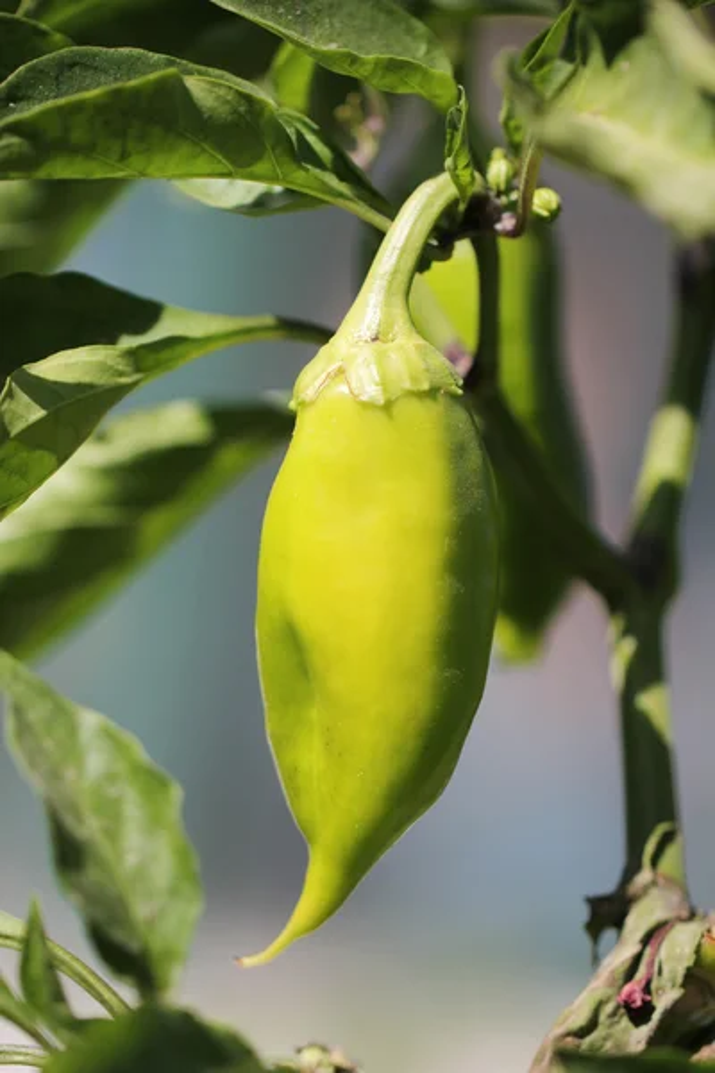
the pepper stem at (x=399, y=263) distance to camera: 29 cm
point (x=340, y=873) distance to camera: 29 cm
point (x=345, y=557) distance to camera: 28 cm
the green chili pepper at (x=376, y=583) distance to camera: 28 cm
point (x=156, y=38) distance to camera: 36 cm
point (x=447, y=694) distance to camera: 28 cm
